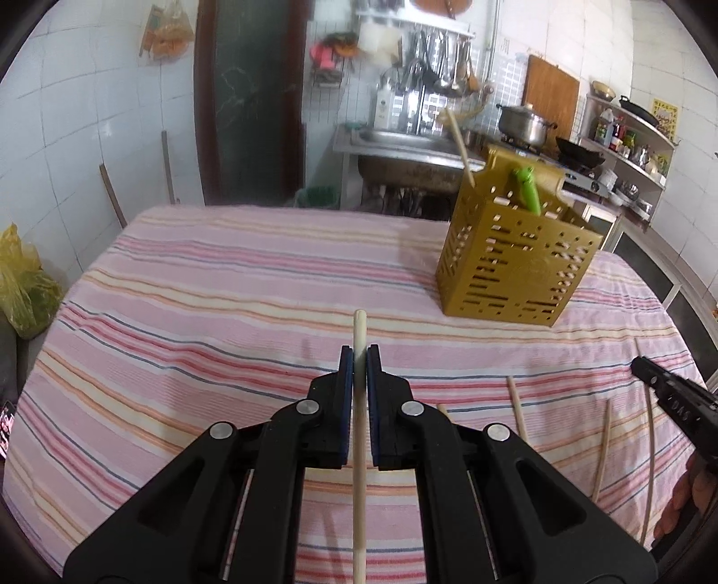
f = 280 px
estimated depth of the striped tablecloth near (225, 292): 26 cm
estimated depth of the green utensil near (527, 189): 23 cm
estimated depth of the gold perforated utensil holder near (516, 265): 23 cm
